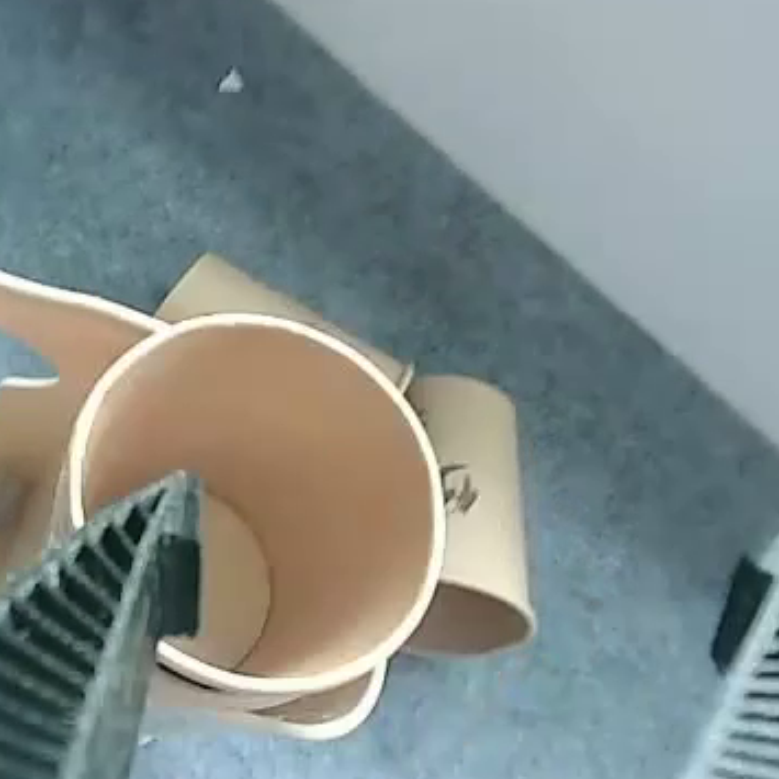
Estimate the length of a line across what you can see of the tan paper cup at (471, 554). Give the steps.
Physical size ≈ 10.3 cm
Endpoints: (471, 378), (471, 652)
Size in the image = 652 − 378 = 274 px
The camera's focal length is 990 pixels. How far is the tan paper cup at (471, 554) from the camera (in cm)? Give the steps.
Depth = focal length × physical size / size in the image = 990 × 10.3 / 274 = 37.2 cm
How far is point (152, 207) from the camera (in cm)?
41.8
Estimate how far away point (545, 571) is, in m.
0.421
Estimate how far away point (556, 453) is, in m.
0.448
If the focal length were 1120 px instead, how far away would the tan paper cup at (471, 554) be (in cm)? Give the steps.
Depth = focal length × physical size / size in the image = 1120 × 10.3 / 274 = 42.1 cm
